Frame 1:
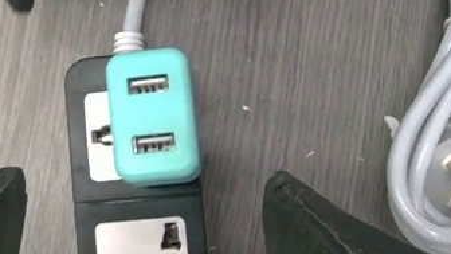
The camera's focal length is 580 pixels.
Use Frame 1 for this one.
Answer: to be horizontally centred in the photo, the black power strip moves right.
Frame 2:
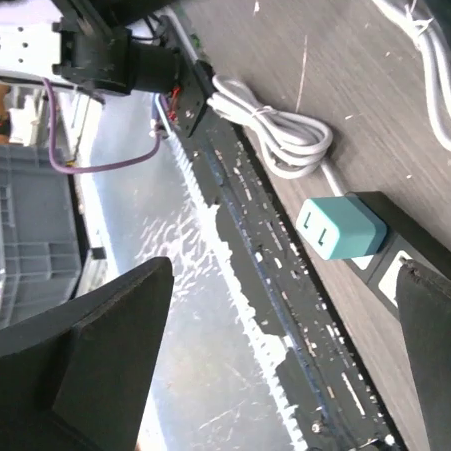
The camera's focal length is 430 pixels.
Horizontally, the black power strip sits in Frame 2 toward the right.
